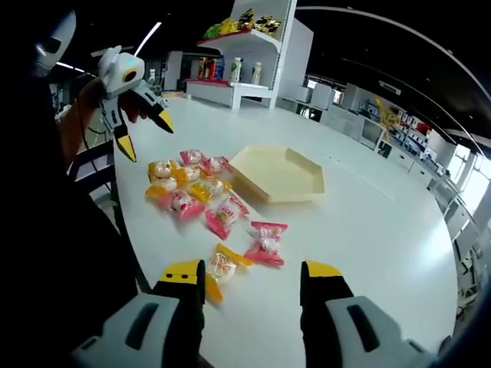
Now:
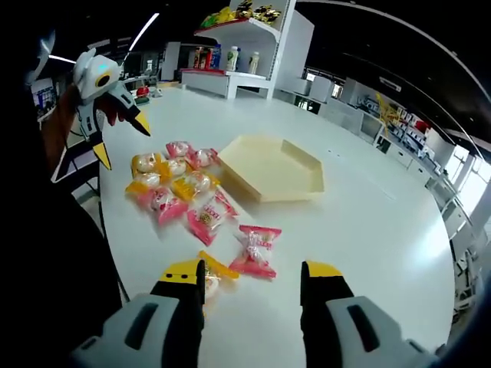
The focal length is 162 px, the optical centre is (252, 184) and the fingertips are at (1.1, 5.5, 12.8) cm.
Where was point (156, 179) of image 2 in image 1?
[174, 183]
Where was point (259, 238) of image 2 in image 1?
[269, 232]
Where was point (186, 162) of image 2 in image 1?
[200, 168]
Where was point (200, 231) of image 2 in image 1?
[217, 227]
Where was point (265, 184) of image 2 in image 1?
[272, 187]
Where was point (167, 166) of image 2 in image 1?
[184, 172]
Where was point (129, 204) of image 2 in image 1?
[149, 205]
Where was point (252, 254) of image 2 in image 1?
[263, 245]
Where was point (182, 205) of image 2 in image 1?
[199, 206]
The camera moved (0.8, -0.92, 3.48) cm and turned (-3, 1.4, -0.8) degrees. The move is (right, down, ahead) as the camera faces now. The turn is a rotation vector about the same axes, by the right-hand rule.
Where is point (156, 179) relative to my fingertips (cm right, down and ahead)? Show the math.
Same point in image 1: (174, 183)
Lens distortion: too large to triangulate
Depth by eye ≈ 22.4 cm
Right of the camera ≈ -15.1 cm
Down from the camera ≈ -0.8 cm
Offset = (right, down, depth) − fingertips = (-15.1, -0.8, 22.4) − (1.1, 5.5, 12.8) = (-16.2, -6.3, 9.6) cm
Between the fingers? no
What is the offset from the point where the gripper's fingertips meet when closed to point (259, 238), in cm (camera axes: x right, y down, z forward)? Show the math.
Same point in image 1: (269, 232)
Lens distortion: too large to triangulate
Depth by eye ≈ 17.5 cm
Right of the camera ≈ 0.7 cm
Down from the camera ≈ 6.1 cm
Offset = (right, down, depth) − fingertips = (0.7, 6.1, 17.5) − (1.1, 5.5, 12.8) = (-0.4, 0.6, 4.7) cm
Between the fingers? no
